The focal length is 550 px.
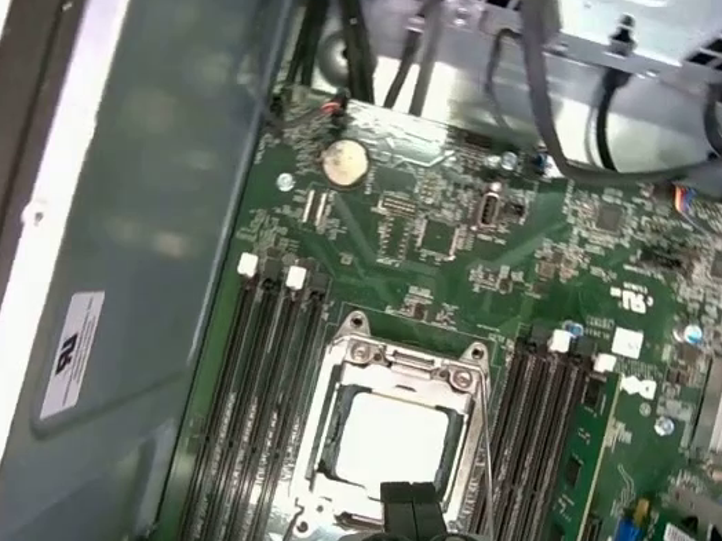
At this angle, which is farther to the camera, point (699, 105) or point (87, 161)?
point (699, 105)

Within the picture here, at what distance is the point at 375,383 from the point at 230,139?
117 millimetres

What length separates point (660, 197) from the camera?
24.8 cm

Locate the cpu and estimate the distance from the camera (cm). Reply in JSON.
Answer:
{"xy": [389, 442], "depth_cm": 23.2}

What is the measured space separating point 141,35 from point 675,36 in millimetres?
154

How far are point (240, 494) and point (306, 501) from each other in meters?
0.029

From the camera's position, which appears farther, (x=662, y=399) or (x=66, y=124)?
(x=662, y=399)

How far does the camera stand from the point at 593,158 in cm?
26.1

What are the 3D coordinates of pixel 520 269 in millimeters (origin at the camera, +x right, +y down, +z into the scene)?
(72, -1, 245)

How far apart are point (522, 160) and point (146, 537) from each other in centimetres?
23.6

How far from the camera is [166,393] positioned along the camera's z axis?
0.701ft

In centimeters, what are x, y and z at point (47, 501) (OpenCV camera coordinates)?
(-8.1, 6.0, 14.0)

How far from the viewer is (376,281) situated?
0.801 ft

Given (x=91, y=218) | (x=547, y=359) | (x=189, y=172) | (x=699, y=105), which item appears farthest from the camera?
(x=699, y=105)

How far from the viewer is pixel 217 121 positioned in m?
0.196

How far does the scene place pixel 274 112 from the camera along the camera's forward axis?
0.784 feet

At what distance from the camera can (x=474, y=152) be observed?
0.813 ft

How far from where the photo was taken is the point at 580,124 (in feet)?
0.860
